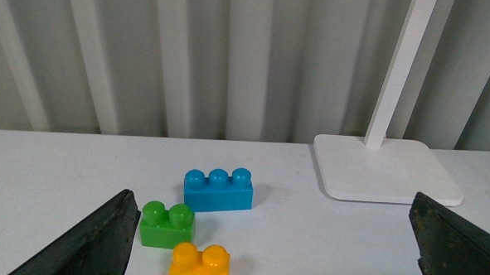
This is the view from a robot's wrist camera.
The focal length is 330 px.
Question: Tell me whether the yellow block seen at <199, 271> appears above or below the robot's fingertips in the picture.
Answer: The yellow block seen at <199, 271> appears below the robot's fingertips in the picture.

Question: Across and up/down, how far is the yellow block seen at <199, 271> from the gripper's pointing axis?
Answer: You'd move 51mm left and 228mm down.

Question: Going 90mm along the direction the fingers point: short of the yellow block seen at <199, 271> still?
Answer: yes

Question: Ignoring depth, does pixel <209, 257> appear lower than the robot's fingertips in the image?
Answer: Yes.

